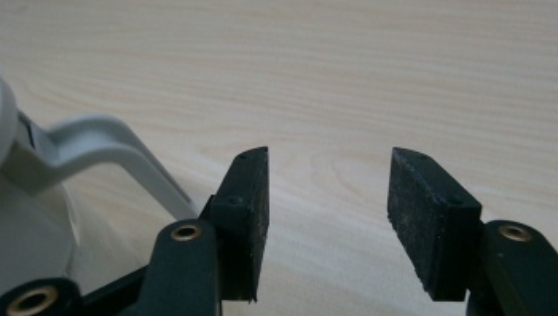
The camera is separated from the surface at (303, 42) by 30.0 centimetres.
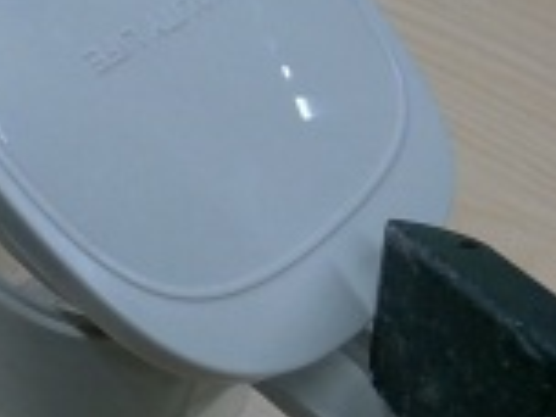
The camera is separated from the surface at (345, 107) by 13.8 centimetres.
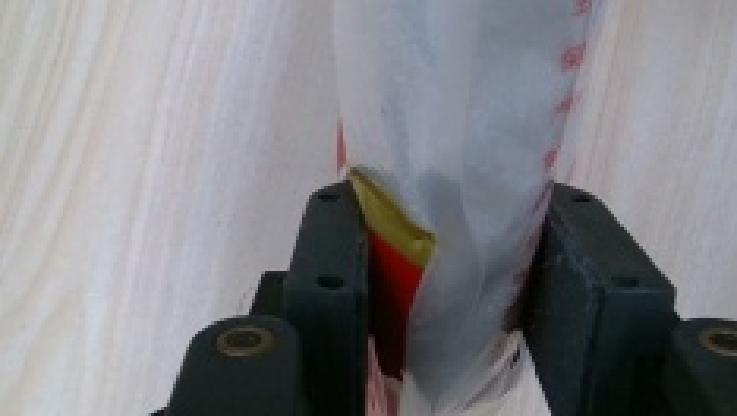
The camera is separated from the surface at (118, 215) by 24.0 centimetres.
